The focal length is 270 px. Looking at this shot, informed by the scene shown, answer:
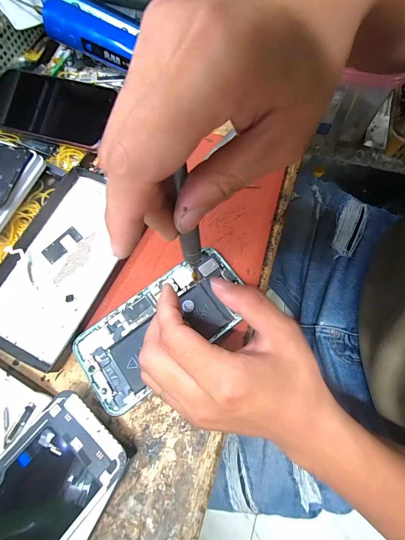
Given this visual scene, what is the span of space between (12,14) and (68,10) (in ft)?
0.214

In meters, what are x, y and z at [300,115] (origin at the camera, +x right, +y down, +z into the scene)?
(0.041, -0.064, 0.110)

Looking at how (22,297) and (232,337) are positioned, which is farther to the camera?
(22,297)

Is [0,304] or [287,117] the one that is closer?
[287,117]

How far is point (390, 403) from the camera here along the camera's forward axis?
288mm

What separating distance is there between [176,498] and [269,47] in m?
0.271

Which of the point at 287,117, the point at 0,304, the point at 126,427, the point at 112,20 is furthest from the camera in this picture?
the point at 112,20

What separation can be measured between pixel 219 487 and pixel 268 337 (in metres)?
0.316

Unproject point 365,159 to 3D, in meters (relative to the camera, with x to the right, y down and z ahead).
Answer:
(0.311, -0.208, 0.491)

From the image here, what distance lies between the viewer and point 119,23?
317 mm

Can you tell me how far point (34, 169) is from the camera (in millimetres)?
281

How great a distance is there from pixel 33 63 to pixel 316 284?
489 mm

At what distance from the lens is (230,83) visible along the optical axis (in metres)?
0.084

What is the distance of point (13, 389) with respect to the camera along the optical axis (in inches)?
9.44

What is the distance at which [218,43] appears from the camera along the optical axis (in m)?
0.079

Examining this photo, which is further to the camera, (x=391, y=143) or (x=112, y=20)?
(x=391, y=143)

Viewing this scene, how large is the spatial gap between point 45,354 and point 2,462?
0.247ft

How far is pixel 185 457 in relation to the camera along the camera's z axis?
212 millimetres

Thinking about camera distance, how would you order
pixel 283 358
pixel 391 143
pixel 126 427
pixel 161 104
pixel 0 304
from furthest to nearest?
pixel 391 143
pixel 0 304
pixel 126 427
pixel 283 358
pixel 161 104

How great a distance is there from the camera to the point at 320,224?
0.386m

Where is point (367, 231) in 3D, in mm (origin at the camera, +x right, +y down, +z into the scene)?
(240, -56, 377)

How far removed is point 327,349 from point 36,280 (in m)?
0.350

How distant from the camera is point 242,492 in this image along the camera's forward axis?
361 mm
